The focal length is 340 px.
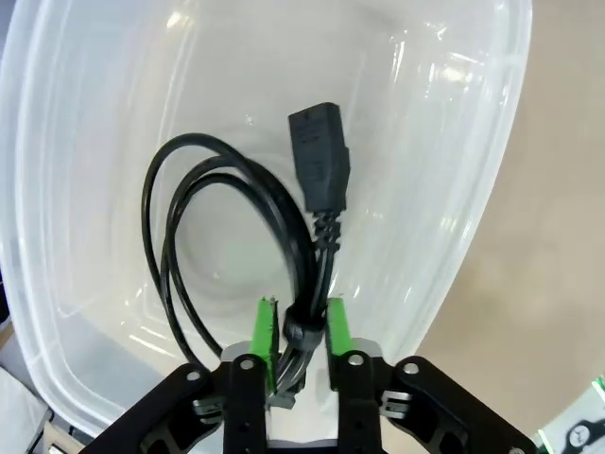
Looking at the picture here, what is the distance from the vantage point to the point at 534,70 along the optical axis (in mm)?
183

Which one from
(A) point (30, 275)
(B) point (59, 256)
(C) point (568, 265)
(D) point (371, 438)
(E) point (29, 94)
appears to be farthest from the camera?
(C) point (568, 265)

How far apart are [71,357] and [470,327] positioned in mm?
321

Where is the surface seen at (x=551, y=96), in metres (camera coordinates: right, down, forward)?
(0.183, -0.100, 0.188)

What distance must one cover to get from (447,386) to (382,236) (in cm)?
15.7

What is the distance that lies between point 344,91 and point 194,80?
0.097m

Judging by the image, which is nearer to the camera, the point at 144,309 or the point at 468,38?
the point at 468,38

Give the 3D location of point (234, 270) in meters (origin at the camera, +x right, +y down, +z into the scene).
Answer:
(-0.048, 0.026, 0.247)

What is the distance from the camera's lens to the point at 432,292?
5.12 inches

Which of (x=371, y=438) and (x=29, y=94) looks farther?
(x=29, y=94)

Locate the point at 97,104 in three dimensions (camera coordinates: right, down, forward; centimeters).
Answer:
(-12.7, -8.1, 17.8)

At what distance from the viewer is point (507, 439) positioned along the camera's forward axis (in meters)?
0.066

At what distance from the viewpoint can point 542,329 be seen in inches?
10.15

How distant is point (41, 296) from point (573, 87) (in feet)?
1.307

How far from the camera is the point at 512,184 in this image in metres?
0.216

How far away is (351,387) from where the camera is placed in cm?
9.1

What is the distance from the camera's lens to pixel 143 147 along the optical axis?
215 millimetres

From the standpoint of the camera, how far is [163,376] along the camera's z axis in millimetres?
252

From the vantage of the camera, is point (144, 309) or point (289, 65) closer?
point (289, 65)

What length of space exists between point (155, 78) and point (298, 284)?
166mm

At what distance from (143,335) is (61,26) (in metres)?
0.249

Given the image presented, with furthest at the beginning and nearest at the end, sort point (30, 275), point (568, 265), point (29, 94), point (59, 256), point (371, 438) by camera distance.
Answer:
point (568, 265) → point (59, 256) → point (30, 275) → point (29, 94) → point (371, 438)

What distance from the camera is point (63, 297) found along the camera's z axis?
0.193 metres
